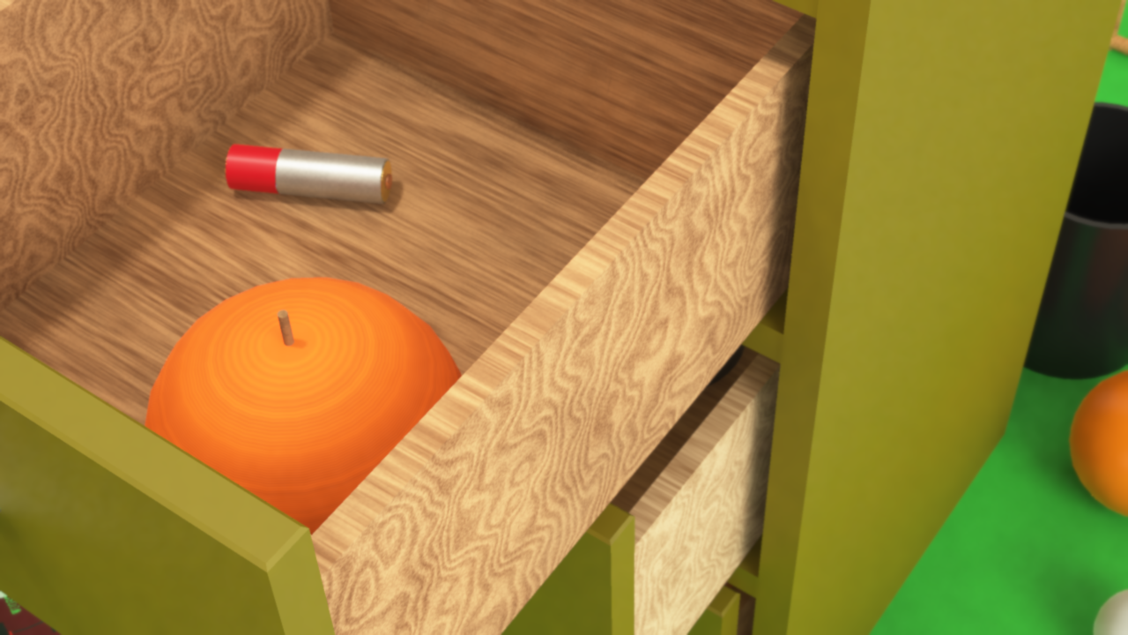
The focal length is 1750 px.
distance camera to the battery at pixel (308, 174) (cm) ... 54
the surface at (410, 130)/the surface at (331, 574) closer to camera ... surface at (331, 574)
deeper object, the surface at (1022, 285) vs the surface at (1052, 353) ... surface at (1052, 353)
farther one between the surface at (274, 56) and the surface at (1089, 221) ... surface at (1089, 221)
the surface at (852, 610) depth (from camera) (cm) ... 71
